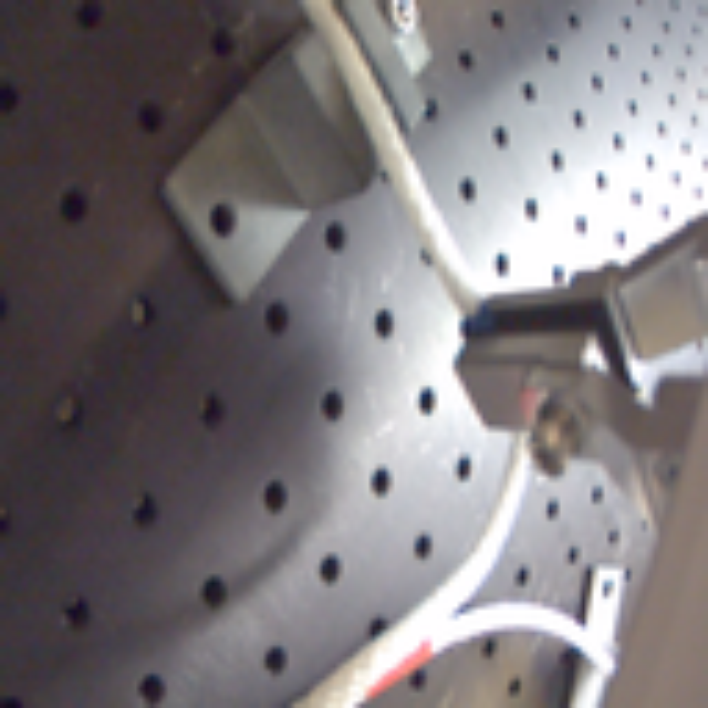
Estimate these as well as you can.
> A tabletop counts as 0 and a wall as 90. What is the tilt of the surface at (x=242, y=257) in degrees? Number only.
2
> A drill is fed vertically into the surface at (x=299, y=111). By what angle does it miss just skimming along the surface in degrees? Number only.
1
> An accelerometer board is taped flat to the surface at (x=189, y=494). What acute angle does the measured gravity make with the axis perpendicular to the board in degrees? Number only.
0
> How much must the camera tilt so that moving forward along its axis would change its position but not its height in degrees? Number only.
55
